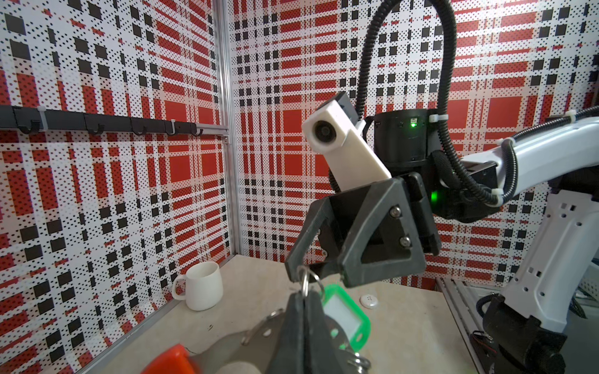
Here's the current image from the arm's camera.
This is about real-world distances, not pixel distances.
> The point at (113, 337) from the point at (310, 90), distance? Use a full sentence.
The estimated distance from the point at (310, 90) to the point at (113, 337) is 80.5cm.
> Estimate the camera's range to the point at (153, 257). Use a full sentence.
Along the camera's viewing axis, the point at (153, 257) is 58.0cm out.
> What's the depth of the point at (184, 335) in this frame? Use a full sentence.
Measured from the camera, the point at (184, 335) is 48.4cm away.
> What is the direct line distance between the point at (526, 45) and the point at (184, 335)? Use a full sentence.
Going straight from the point at (526, 45) to the point at (184, 335) covers 103.4cm.
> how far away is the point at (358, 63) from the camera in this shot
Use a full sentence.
From the look of it, the point at (358, 63) is 62.6cm from the camera.
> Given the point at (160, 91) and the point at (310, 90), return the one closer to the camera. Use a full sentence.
Of the two, the point at (160, 91) and the point at (310, 90), the one nearest the camera is the point at (160, 91).
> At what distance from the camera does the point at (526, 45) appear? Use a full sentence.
From the look of it, the point at (526, 45) is 50.4cm from the camera.
